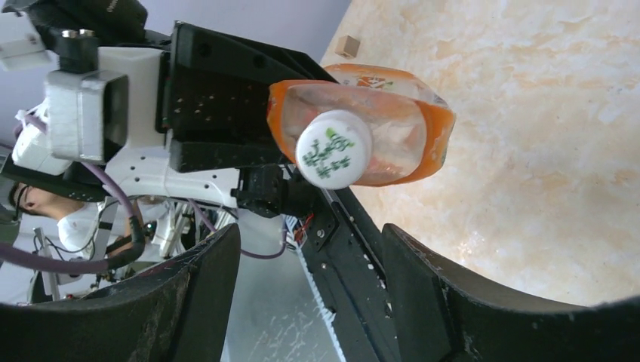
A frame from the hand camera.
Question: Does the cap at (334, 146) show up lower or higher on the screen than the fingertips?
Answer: higher

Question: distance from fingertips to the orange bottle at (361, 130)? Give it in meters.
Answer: roughly 0.050 meters

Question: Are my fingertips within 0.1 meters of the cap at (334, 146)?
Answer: yes

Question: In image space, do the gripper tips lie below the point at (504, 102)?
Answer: yes

